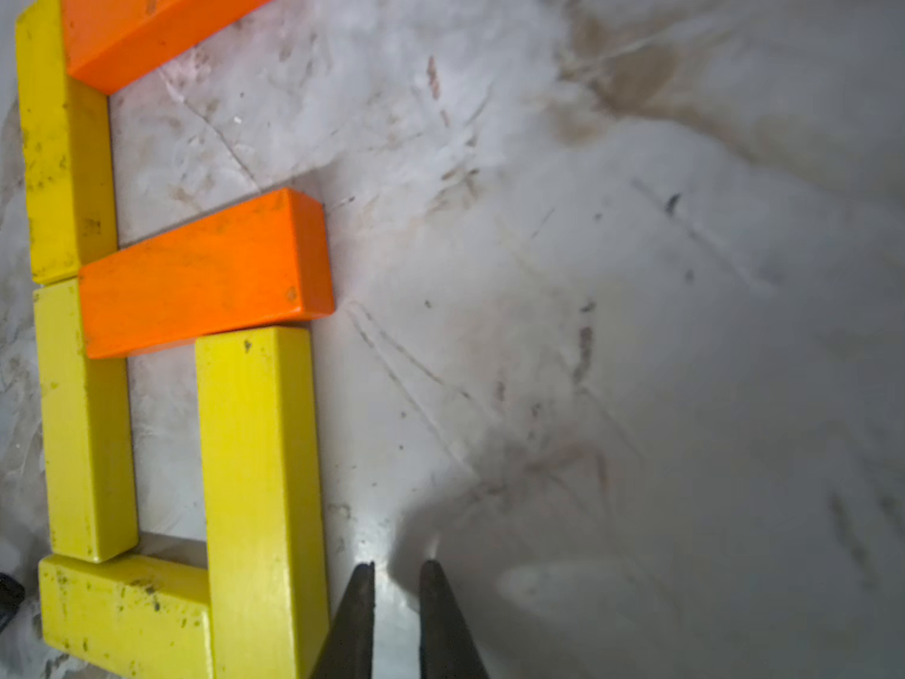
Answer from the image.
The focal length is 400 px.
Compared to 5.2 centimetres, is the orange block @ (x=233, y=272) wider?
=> no
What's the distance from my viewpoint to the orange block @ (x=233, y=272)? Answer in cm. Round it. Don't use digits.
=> ten centimetres
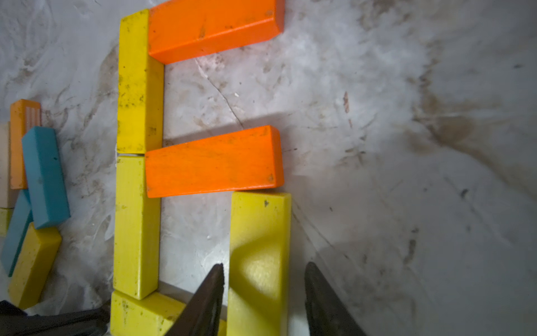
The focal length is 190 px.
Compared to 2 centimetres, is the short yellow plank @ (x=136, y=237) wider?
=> yes
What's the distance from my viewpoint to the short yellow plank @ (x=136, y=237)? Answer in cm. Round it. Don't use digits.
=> twelve centimetres
